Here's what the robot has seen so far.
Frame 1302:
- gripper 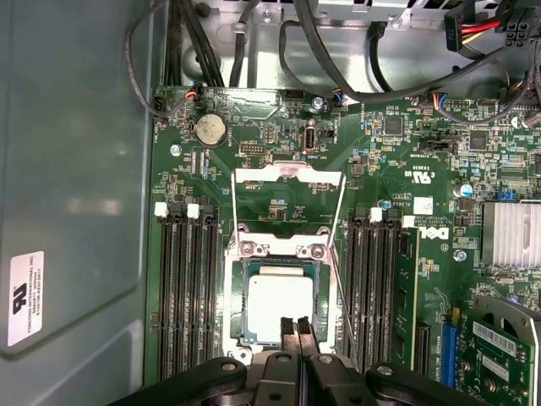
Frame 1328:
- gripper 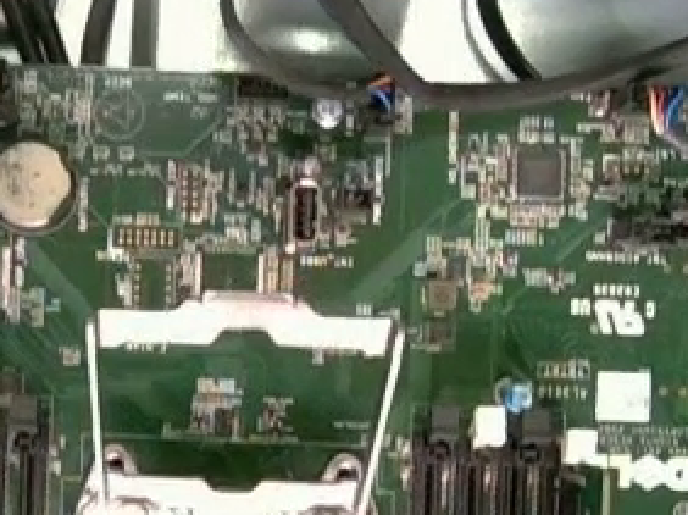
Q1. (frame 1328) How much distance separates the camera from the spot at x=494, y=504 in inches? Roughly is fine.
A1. 9

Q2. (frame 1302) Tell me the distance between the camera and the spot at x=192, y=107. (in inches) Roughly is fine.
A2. 9

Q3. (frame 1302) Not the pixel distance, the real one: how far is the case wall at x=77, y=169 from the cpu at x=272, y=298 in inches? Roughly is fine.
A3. 5

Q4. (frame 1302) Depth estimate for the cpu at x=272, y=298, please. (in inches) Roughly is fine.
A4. 9

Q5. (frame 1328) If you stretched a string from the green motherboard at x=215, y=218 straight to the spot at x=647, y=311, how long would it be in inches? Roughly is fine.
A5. 4

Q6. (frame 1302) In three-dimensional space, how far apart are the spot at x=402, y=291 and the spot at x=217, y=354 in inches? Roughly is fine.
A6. 5

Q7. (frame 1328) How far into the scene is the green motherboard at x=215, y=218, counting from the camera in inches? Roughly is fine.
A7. 9

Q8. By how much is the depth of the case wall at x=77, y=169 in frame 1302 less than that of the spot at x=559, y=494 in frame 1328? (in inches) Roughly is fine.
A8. 3

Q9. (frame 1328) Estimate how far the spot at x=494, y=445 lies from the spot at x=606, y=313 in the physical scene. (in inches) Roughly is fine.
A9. 2

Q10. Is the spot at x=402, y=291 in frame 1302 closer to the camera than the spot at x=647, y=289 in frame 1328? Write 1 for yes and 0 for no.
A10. 1

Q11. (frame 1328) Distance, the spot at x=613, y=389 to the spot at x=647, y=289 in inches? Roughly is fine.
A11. 1

